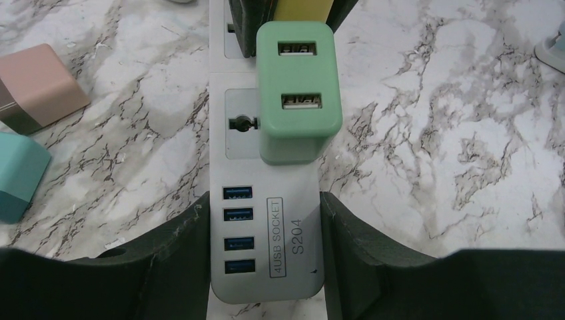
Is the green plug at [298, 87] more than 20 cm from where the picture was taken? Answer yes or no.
No
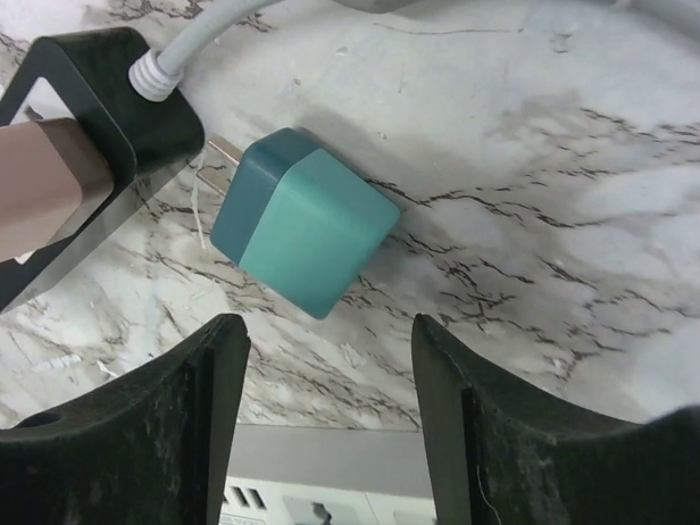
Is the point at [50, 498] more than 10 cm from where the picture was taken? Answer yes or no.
No
